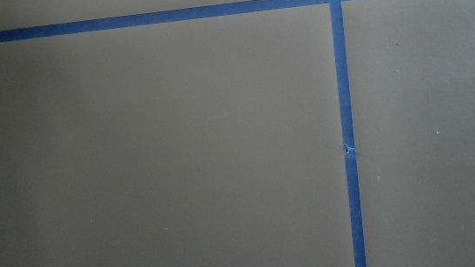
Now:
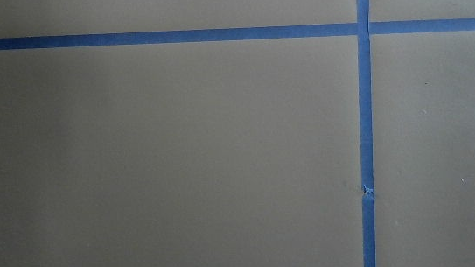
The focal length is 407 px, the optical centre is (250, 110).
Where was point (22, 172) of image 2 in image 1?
[22, 158]
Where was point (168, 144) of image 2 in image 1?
[158, 121]
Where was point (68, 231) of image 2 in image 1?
[71, 210]
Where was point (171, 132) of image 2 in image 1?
[160, 109]
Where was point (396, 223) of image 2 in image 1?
[378, 178]
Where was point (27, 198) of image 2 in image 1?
[29, 183]
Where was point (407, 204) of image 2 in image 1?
[387, 159]
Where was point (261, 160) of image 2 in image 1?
[247, 129]
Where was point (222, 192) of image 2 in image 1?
[213, 162]
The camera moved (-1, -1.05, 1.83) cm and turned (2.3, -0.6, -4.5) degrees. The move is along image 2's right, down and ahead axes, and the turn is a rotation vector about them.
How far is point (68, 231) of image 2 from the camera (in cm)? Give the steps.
In image 1: (71, 210)
Lens distortion: small
With the camera's turn undone = (71, 210) rotated by (-2.3, 0.6, 4.5) degrees = (66, 213)
Disparity in y = 213 - 231 = -18 px
Pixels from centre = 213 - 110 = 103 px
Depth = (focal length * move down - pixels from centre * move ahead) / disparity = (407 * (-1.05) - 103 * 1.83) / (-18) = (-427.35 - 188.49) / (-18) = -615.84 / (-18) = 34.2 cm
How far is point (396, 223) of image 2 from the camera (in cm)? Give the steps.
In image 1: (378, 178)
Lens distortion: small
With the camera's turn undone = (378, 178) rotated by (-2.3, 0.6, 4.5) degrees = (377, 205)
Disparity in x = 377 - 396 = -19 px
Pixels from centre = 377 - 250 = 127 px
Depth = (focal length * move right - pixels from centre * move ahead) / disparity = (407 * (-1) - 127 * 1.83) / (-19) = (-407 - 232.41) / (-19) = -639.41 / (-19) = 33.7 cm
